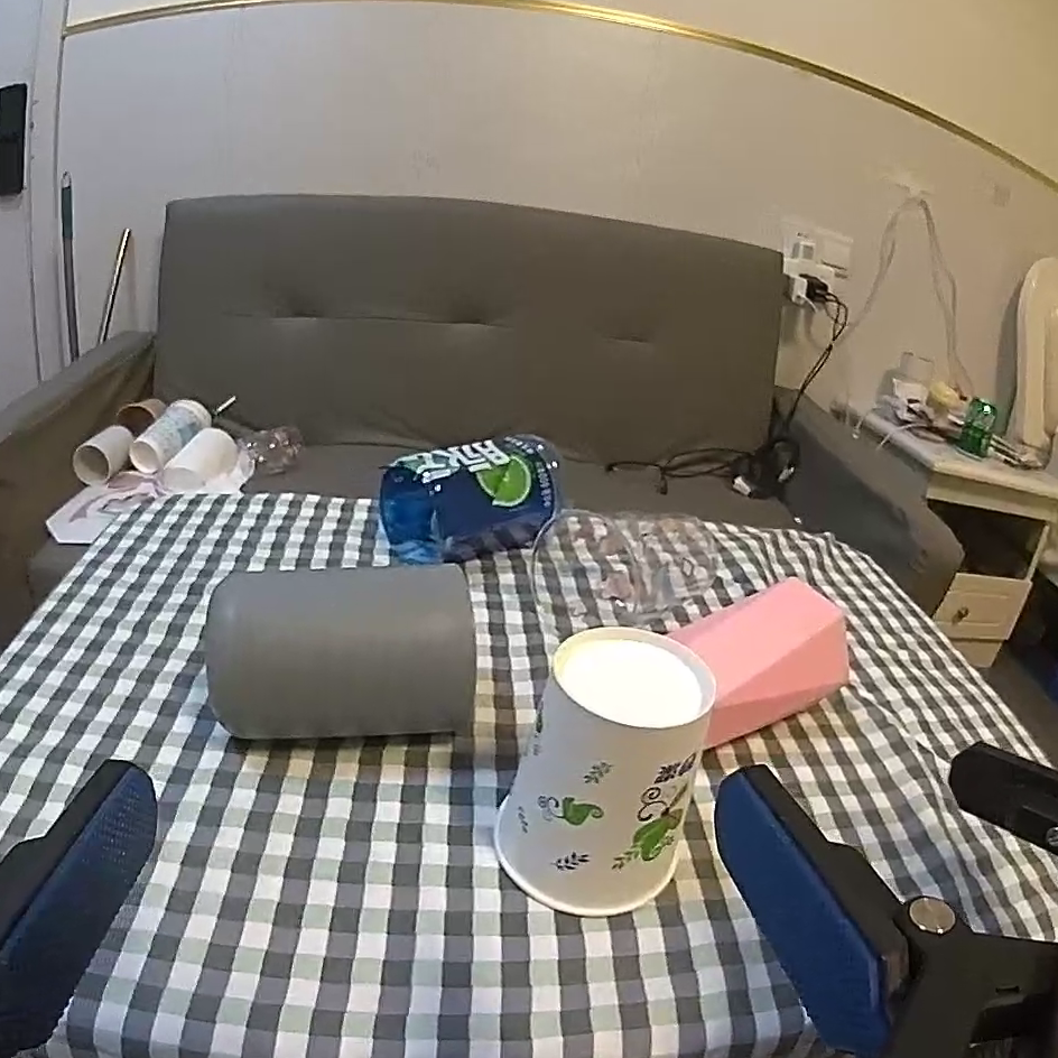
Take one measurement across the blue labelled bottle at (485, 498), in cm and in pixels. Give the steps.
Actual span ≈ 11.1 cm
Edges: (378, 520), (556, 484)
Span in pixels = √((556 - 378)² + (520 - 484)²) = 182 px
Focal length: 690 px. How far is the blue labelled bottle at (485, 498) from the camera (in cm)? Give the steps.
Depth = focal length × actual span / span in pixels = 690 × 11.1 / 182 = 42.1 cm
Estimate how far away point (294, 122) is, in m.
1.055
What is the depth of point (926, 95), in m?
0.906
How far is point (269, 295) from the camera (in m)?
1.113
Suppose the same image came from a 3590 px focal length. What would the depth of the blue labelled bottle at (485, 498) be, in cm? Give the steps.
Depth = focal length × actual span / span in pixels = 3590 × 11.1 / 182 = 219.0 cm
